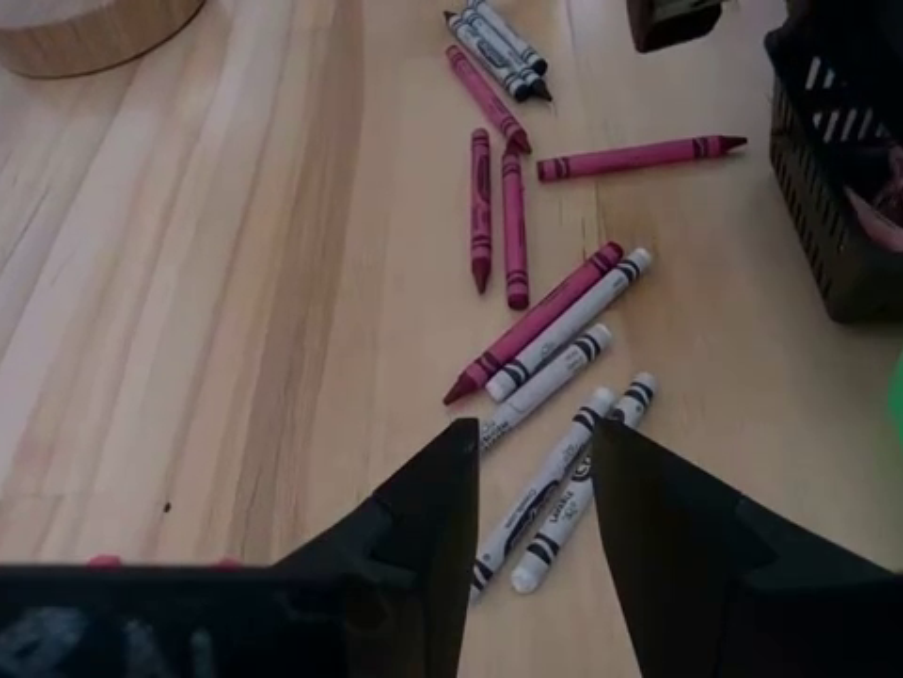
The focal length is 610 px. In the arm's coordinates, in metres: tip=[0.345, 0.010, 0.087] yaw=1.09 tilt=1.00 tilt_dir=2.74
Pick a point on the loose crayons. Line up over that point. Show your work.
Loose crayons: at (552, 315)
Where the gripper would land: (557, 588)
Error right in the picture ≈ 0.005 m
Error up in the picture ≈ 0.094 m
Picture right, in the arm's axes = (cos(yaw), sin(yaw)) = (cos(1.09), sin(1.09)) = (0.462, 0.887)
Picture up, in the arm's axes = (-sin(yaw), cos(yaw)) = (-0.887, 0.462)
Move = error right * picture right + error up * picture up = 0.005 * (0.462, 0.887) + 0.094 * (-0.887, 0.462) = (-0.081, 0.048) m
New position = tip + move = (0.345, 0.010) + (-0.081, 0.048) = (0.264, 0.058) m
Distance to move = sqrt((-0.081)^2 + 0.048^2) = 0.094 m
Already lined up (within 0.02 m)? 0.094 >= 0.02, so no
